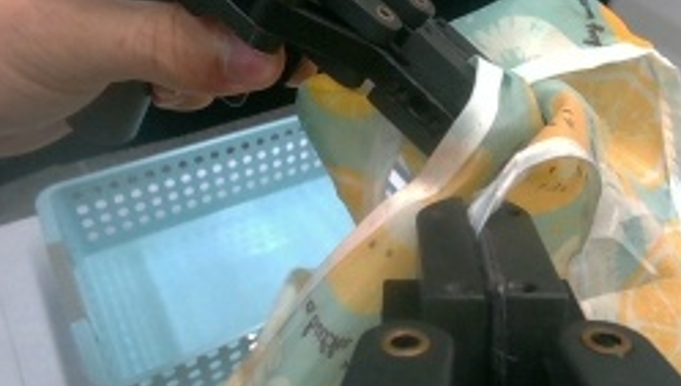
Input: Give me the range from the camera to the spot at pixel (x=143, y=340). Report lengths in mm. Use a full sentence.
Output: Measured from the camera, the spot at pixel (x=143, y=340) is 503 millimetres away.
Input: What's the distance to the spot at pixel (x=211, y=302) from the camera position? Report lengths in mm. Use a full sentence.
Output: The depth of the spot at pixel (x=211, y=302) is 530 millimetres.
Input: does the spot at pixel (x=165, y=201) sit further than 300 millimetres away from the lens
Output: Yes.
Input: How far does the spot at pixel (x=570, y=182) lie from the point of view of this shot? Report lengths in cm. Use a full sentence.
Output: The spot at pixel (x=570, y=182) has a depth from the camera of 12.3 centimetres.
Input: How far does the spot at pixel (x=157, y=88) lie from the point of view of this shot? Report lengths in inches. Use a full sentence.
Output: The distance between the lens and the spot at pixel (x=157, y=88) is 7.6 inches.
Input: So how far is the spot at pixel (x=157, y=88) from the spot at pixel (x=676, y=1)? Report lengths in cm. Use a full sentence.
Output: The 3D distance between the spot at pixel (x=157, y=88) and the spot at pixel (x=676, y=1) comes to 176.1 centimetres.
